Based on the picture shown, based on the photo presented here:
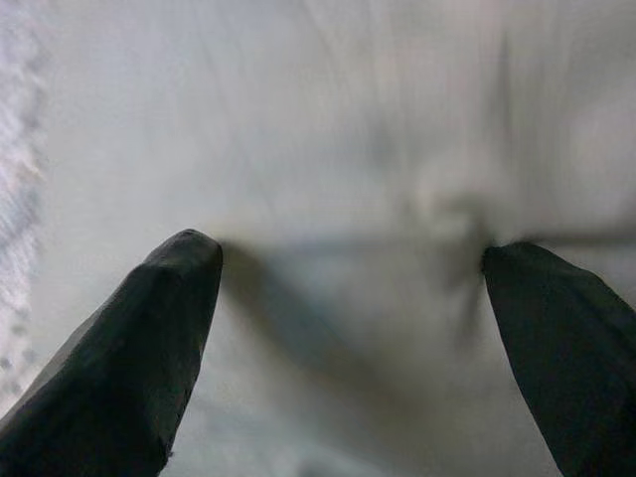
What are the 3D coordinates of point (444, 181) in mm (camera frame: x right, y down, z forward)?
(27, -11, 87)

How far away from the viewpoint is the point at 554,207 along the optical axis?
3.41 inches

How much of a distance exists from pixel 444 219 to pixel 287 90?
0.150 feet

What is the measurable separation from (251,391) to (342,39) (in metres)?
0.089

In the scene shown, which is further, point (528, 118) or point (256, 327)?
point (256, 327)

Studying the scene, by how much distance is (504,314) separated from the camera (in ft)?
0.283

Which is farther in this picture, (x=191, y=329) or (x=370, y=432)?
(x=370, y=432)

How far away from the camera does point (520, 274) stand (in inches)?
3.24

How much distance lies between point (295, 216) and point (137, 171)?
52mm

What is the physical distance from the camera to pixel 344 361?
0.328ft

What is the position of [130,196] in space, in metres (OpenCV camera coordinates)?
(-0.055, -0.011, 0.117)

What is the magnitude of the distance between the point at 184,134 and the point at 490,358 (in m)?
0.095

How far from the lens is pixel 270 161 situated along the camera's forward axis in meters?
0.096

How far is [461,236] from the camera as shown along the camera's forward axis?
90 mm

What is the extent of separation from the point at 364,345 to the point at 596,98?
0.233 ft

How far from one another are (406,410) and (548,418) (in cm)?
3.3

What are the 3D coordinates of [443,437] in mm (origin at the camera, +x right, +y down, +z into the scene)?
(30, 49, 96)

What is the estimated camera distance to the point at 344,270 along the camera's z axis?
0.314 ft

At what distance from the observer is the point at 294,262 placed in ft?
0.323

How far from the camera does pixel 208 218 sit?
0.342 feet
